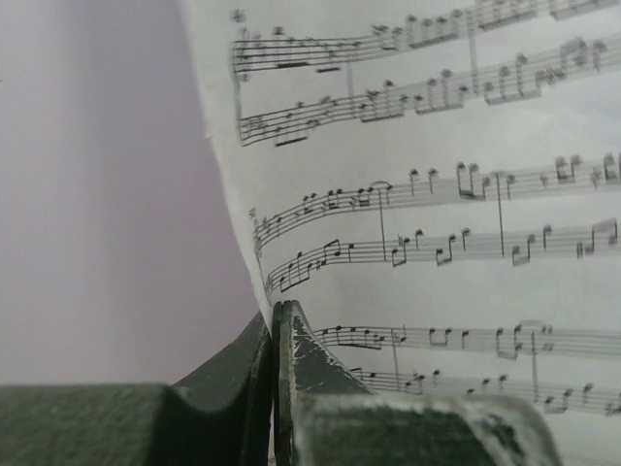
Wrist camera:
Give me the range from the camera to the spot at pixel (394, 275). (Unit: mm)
188 mm
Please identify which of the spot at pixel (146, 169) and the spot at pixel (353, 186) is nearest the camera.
The spot at pixel (353, 186)
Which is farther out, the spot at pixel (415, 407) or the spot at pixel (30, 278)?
The spot at pixel (30, 278)
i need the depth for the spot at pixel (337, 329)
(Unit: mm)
184 mm
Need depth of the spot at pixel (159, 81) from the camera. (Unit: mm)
375 mm
